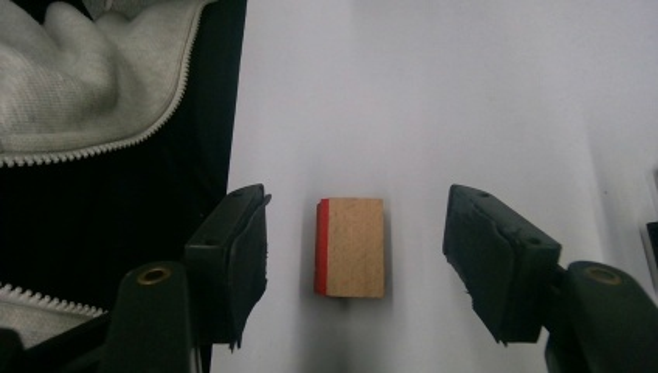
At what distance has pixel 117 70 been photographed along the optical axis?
0.215 meters

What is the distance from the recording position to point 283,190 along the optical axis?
0.145 meters

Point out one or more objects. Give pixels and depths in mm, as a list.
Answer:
- wooden block (351, 247): 122 mm

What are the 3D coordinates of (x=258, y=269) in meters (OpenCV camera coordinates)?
(-0.018, 0.021, 0.086)

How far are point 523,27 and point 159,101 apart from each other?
0.716 ft

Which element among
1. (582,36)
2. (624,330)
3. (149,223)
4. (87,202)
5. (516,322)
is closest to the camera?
(624,330)

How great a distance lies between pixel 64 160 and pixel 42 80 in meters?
0.040

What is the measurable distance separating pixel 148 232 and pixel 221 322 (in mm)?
159

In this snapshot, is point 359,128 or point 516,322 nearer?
point 516,322

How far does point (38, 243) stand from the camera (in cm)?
15.8

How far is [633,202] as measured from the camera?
0.133 m

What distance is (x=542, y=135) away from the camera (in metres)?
0.143

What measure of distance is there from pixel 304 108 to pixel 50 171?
0.133m

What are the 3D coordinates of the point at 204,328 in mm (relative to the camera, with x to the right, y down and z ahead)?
(-25, 29, 69)

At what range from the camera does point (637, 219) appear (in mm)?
132

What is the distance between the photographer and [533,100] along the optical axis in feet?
0.484

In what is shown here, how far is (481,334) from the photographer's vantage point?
12.5cm

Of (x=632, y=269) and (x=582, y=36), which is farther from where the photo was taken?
(x=582, y=36)
